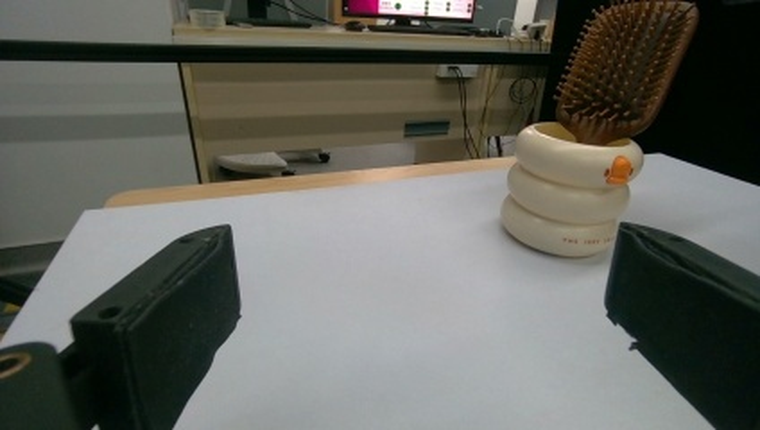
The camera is 0.181 m above the table.
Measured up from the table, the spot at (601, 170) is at 0.084 m.
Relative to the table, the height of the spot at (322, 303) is 0.000 m.
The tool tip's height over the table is 0.122 m.
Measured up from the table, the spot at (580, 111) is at 0.115 m.
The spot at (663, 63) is 0.158 m above the table.
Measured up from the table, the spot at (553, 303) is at 0.000 m.
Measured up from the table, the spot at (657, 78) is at 0.147 m.
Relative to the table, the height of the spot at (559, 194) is 0.059 m.
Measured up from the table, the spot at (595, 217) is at 0.043 m.
